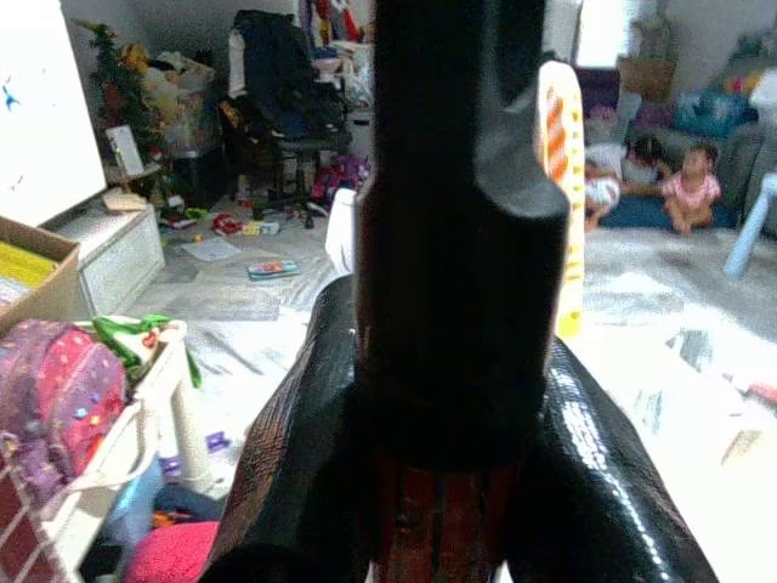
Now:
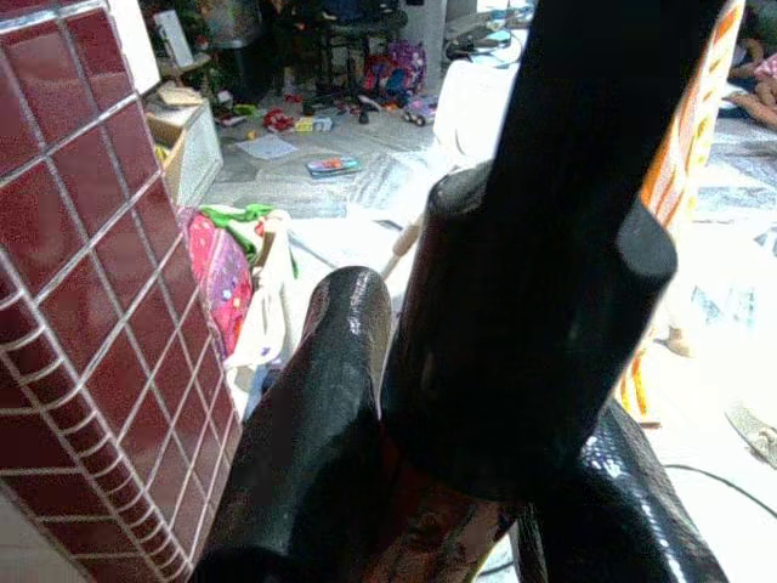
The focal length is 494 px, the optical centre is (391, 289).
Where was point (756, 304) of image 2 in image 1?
[663, 406]
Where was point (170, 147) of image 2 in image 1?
[59, 262]
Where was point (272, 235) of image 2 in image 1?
[164, 345]
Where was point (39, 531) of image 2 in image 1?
out of view
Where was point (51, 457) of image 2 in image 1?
out of view
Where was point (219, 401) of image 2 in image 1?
[9, 538]
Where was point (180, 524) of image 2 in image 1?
out of view
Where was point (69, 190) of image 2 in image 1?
out of view
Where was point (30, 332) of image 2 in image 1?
out of view
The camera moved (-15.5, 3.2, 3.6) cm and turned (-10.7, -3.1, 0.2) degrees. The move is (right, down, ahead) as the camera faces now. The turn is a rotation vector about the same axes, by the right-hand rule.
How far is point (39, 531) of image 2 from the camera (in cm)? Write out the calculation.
Same point in image 1: out of view, so can't triangulate
Depth by eye: about 30.9 cm
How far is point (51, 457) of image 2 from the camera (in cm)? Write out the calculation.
Same point in image 1: out of view, so can't triangulate
Depth by eye: about 25.8 cm
